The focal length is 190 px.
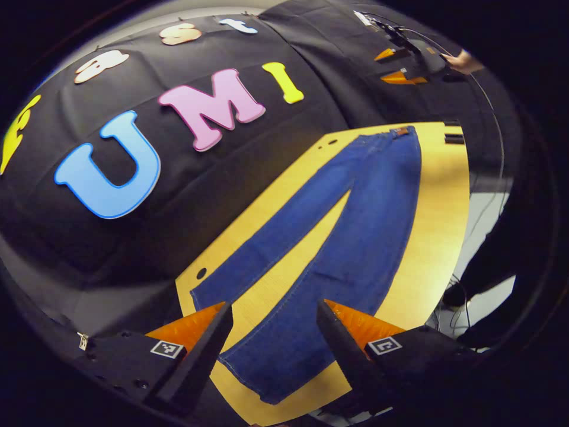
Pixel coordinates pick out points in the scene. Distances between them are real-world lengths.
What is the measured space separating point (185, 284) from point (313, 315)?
49.7cm

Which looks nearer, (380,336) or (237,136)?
(380,336)

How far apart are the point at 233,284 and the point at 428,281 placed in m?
0.45

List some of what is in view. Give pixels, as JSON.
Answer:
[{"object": "jeans", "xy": [368, 238]}]

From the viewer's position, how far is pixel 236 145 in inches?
25.31

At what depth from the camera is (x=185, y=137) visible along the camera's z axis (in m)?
0.52

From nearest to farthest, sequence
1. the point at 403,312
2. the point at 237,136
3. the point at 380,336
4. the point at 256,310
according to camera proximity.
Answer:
the point at 380,336
the point at 403,312
the point at 256,310
the point at 237,136

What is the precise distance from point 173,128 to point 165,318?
2.607 ft

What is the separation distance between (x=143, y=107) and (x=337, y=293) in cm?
78.7

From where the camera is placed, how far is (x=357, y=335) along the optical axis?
79 millimetres

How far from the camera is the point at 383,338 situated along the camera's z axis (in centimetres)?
6.6

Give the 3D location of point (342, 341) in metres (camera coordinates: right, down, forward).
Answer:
(0.033, 0.077, 0.076)

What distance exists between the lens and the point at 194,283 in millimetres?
550

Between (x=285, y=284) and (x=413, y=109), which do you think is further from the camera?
(x=413, y=109)

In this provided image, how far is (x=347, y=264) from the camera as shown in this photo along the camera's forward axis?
0.34 metres

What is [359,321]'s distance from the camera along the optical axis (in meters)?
0.10

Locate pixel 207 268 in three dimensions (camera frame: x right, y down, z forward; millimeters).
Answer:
(-261, 214, 581)

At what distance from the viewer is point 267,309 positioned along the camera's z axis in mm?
347
